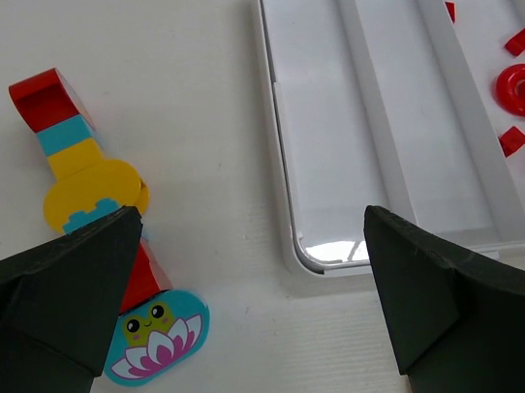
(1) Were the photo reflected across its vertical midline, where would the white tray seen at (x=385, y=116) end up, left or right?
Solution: left
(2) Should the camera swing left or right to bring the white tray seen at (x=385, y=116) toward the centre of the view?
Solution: right
